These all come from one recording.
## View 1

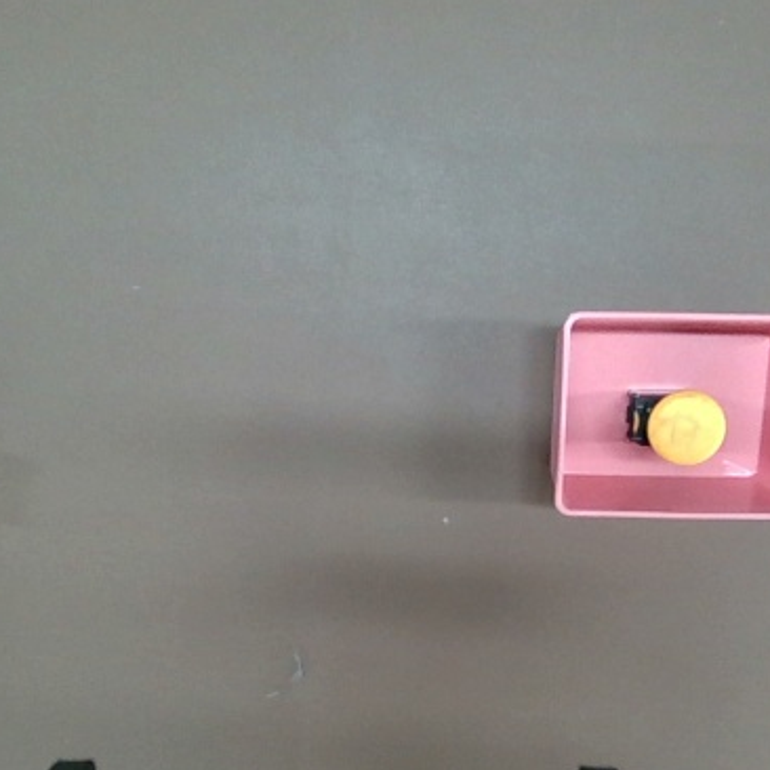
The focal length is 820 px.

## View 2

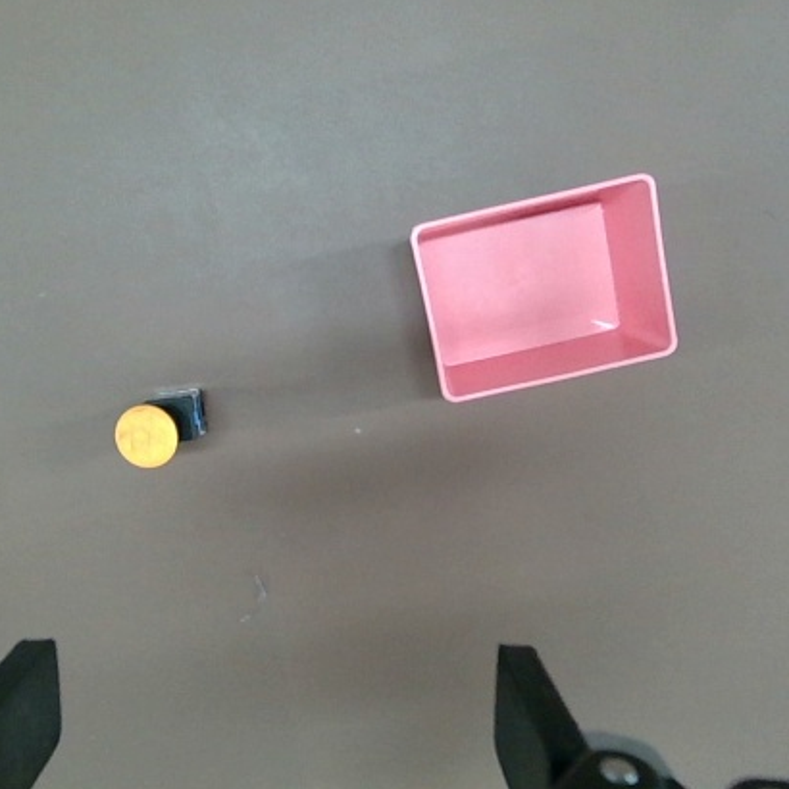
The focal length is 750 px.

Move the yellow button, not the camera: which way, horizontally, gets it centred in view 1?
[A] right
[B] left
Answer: B
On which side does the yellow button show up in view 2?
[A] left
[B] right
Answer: A
